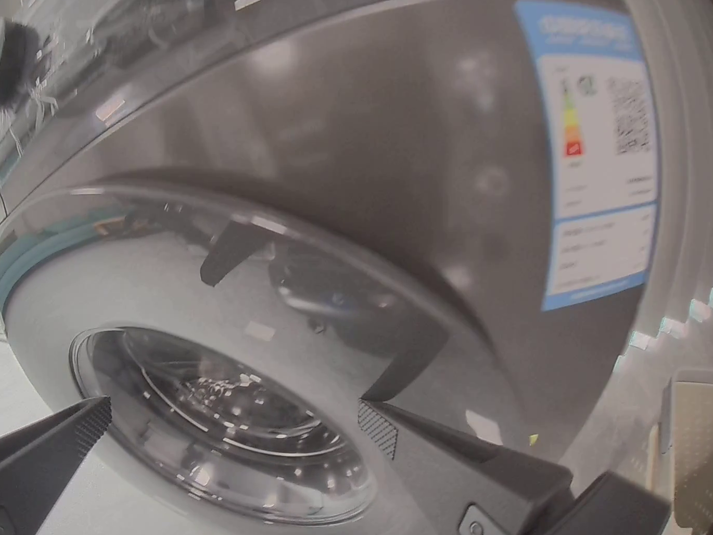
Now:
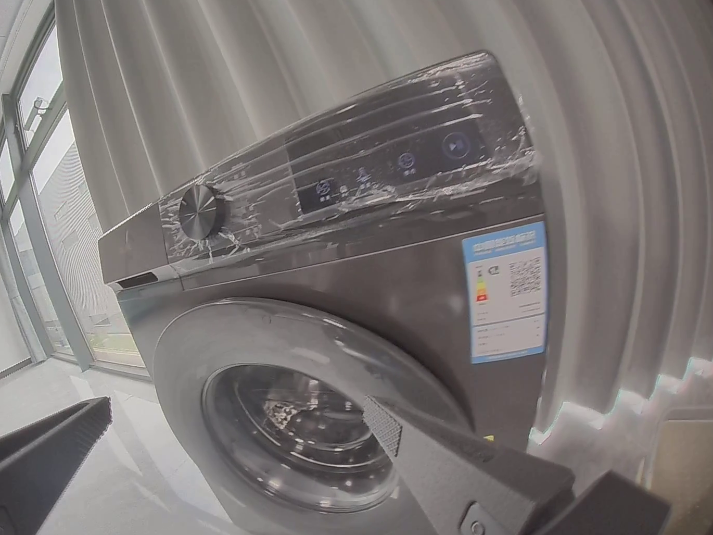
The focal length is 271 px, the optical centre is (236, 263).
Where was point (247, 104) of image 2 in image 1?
hidden
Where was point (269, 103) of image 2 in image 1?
hidden
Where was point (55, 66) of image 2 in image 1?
out of view
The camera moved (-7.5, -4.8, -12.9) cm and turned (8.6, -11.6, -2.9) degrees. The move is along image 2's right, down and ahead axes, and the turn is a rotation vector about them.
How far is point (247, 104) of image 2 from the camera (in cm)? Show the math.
In image 1: hidden, so can't triangulate
Depth by eye ≈ 66.7 cm
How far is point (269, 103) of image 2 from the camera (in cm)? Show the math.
In image 1: hidden, so can't triangulate
Depth by eye ≈ 65.0 cm
